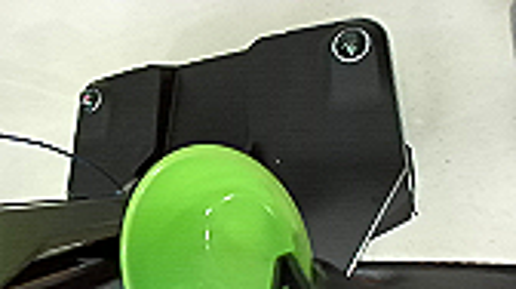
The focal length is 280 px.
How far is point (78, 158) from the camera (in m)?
0.510
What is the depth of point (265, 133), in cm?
44.2
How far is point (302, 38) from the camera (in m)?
0.453
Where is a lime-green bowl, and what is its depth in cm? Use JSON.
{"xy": [216, 222], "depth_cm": 19.0}
